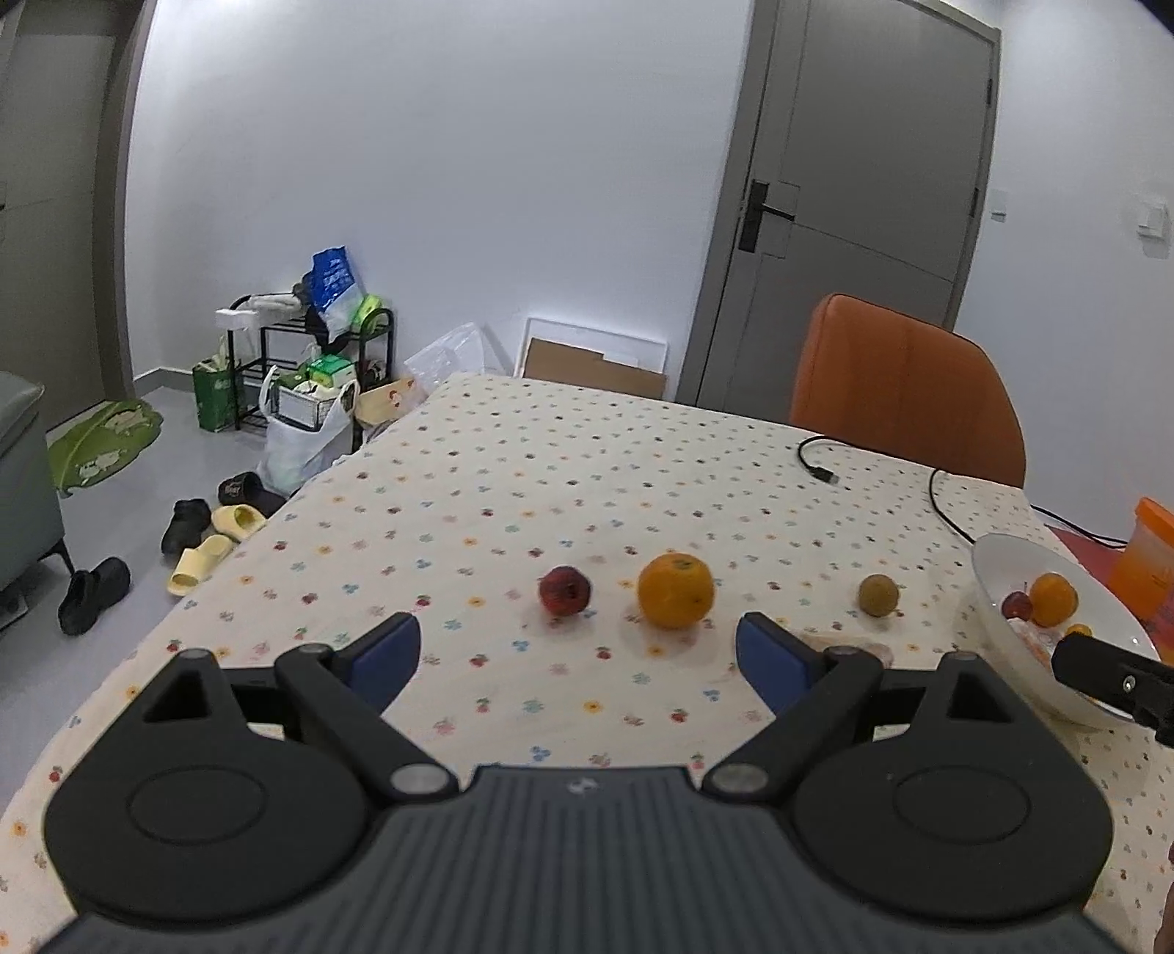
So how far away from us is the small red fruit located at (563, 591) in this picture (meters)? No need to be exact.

0.25 m

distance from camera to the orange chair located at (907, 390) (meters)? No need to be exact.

0.70 m

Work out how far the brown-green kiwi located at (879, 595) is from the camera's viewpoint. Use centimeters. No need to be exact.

29 cm

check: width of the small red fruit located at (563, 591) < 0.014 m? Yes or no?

no

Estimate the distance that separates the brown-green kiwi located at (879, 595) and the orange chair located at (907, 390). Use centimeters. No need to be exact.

55 cm

